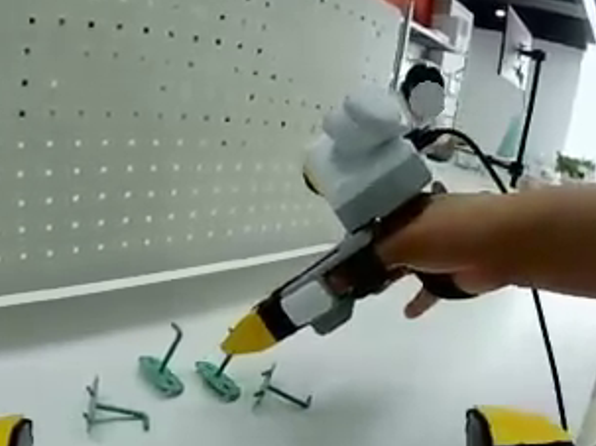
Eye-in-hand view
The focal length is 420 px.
the point at x=246, y=429 further from lens than the point at x=299, y=48
Reply YES or NO.
Answer: NO
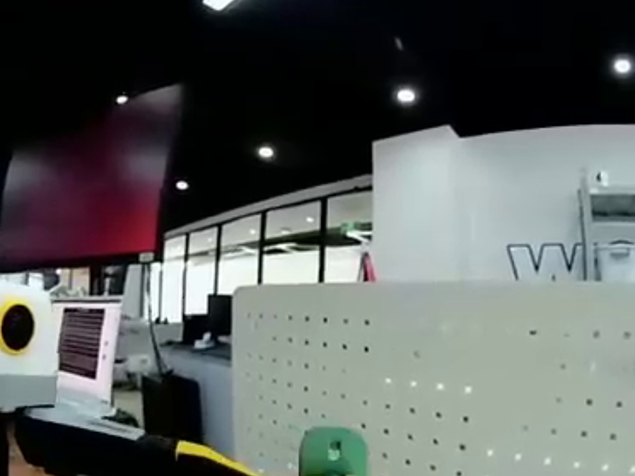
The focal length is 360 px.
the point at x=466, y=244 further from lens than the computer monitor at pixel x=86, y=343
Reply YES or NO.
Answer: YES
